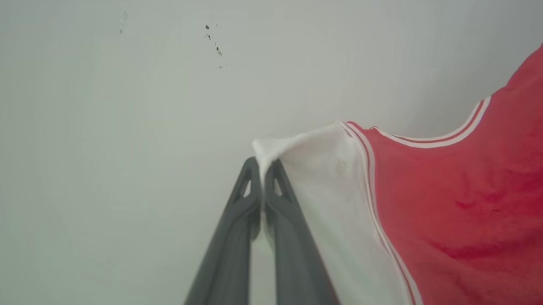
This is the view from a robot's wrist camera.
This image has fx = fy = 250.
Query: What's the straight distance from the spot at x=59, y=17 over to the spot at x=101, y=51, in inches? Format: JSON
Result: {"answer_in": 2.4}
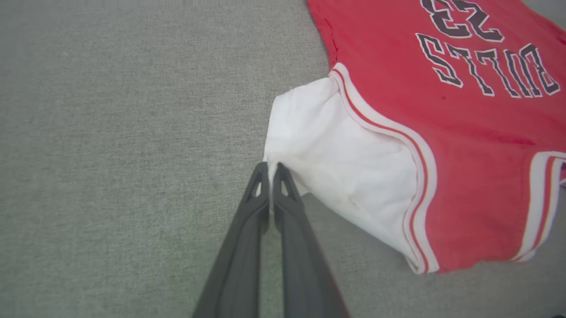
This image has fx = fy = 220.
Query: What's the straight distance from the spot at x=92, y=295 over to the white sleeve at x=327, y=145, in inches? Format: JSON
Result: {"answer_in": 6.3}
